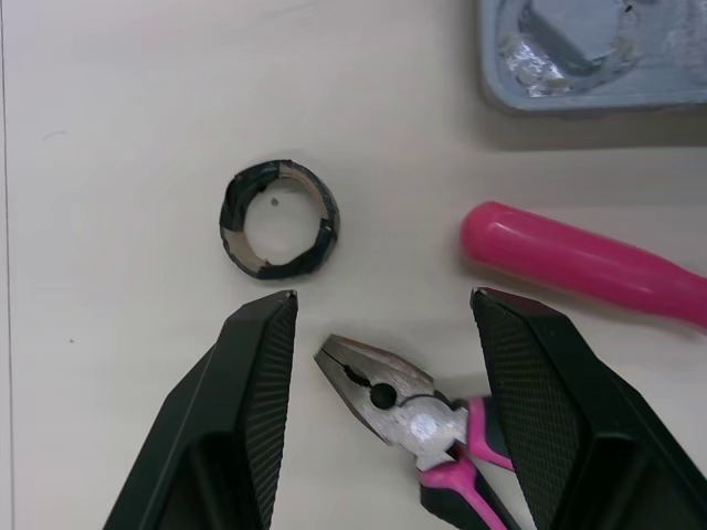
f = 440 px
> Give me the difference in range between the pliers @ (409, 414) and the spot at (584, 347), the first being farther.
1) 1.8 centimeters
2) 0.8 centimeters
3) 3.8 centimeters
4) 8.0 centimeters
4
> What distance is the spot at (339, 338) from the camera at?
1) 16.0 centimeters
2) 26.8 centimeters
1
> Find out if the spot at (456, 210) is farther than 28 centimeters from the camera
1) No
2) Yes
1
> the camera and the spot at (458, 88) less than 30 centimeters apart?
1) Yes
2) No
1
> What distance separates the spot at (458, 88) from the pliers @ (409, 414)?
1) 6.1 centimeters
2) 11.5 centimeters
2
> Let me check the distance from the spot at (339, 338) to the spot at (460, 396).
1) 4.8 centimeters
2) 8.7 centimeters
1
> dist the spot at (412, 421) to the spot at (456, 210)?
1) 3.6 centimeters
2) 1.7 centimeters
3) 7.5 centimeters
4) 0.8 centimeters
3
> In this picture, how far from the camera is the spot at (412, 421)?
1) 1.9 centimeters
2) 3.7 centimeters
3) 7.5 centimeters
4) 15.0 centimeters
4
